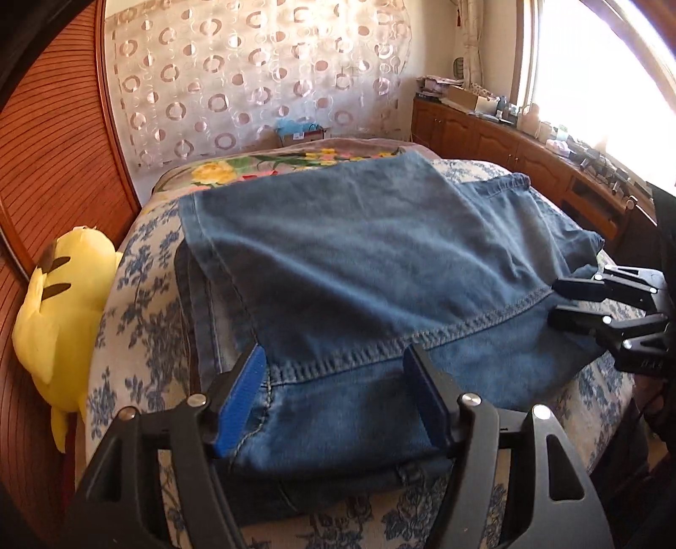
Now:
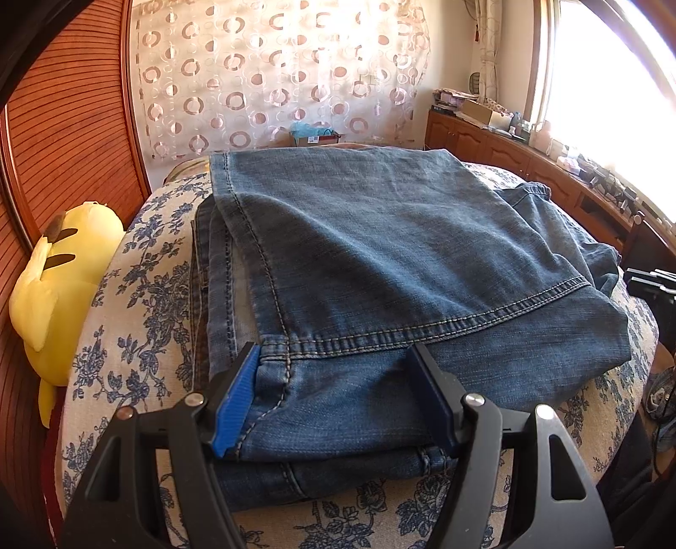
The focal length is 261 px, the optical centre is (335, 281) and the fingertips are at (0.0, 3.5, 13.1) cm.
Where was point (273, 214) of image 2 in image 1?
[243, 253]
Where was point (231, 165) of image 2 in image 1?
[199, 208]
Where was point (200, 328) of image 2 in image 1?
[191, 369]
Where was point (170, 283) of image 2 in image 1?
[165, 321]
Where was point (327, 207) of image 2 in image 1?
[294, 237]
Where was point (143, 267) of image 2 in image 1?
[138, 304]
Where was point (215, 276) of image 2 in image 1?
[199, 317]
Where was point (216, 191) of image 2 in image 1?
[188, 237]
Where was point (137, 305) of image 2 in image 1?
[137, 346]
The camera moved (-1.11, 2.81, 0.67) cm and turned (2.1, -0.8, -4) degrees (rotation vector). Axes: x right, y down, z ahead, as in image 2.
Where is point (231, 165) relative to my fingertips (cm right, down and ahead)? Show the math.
Same point in image 1: (199, 208)
Lens distortion: too large to triangulate
Depth ≈ 17.3 cm
Right of the camera ≈ -7.9 cm
Down from the camera ≈ -8.8 cm
From the fingertips = (right, down, depth) - fingertips = (-7.9, -8.8, 17.3) - (0.0, 3.5, 13.1) = (-7.9, -12.3, 4.2) cm
Between the fingers? no
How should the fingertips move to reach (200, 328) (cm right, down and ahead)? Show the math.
Same point in image 1: (191, 369)
Lens distortion: too large to triangulate
Depth ≈ 13.6 cm
Right of the camera ≈ -7.9 cm
Down from the camera ≈ 2.8 cm
From the fingertips = (right, down, depth) - fingertips = (-7.9, 2.8, 13.6) - (0.0, 3.5, 13.1) = (-7.9, -0.7, 0.5) cm
Between the fingers? no
